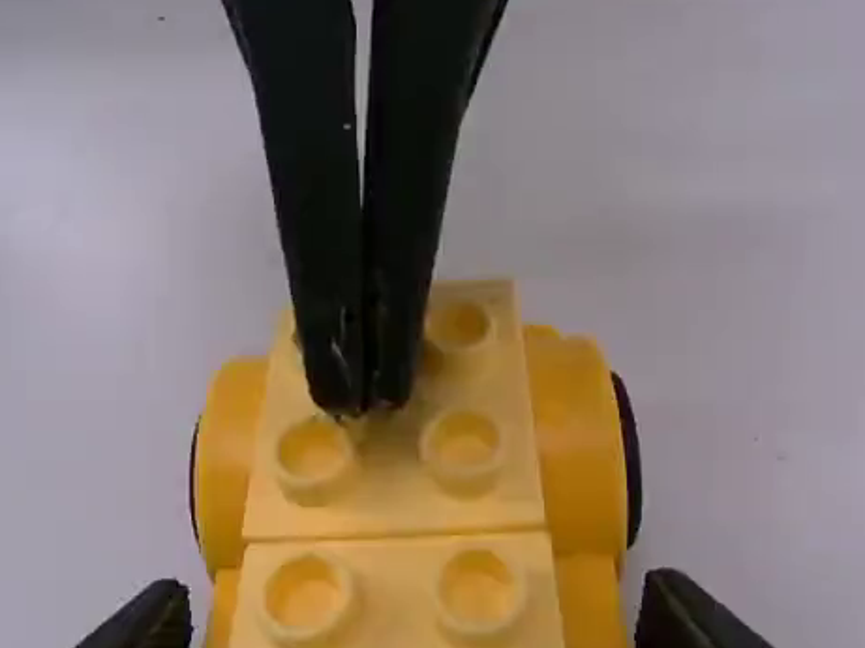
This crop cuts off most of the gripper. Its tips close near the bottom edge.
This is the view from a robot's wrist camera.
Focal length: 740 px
by how far is the car seen at x=389, y=611 above or below the gripper axis in the wrist cam image

Estimate: 1.8 cm up.

What's the lateral misalignment of the car seen at x=389, y=611 relative to the jaws?

Just about 0.4 cm left.

